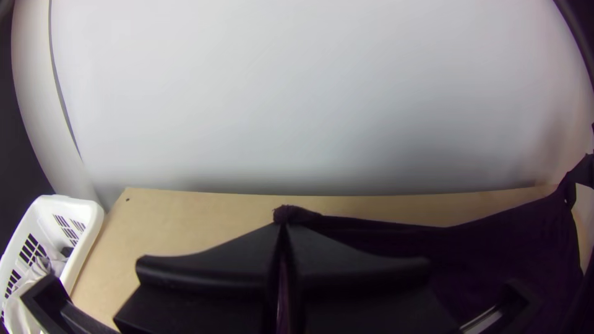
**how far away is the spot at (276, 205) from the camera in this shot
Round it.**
25cm, roughly.

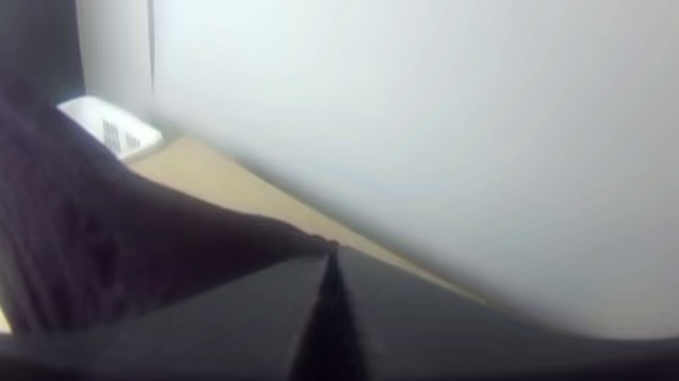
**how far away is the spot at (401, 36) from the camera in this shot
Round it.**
82cm, roughly.

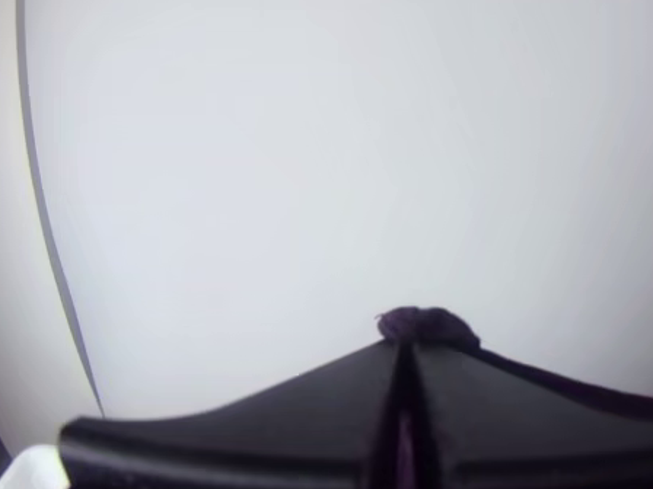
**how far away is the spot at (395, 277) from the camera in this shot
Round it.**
64cm, roughly.

